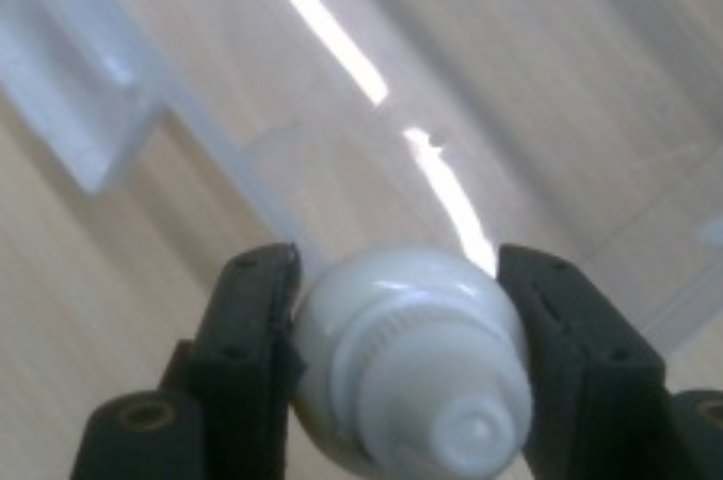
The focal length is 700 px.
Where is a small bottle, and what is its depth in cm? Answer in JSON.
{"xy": [407, 334], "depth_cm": 7.7}
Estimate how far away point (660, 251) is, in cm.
27.0
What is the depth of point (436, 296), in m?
0.085
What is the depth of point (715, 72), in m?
0.275
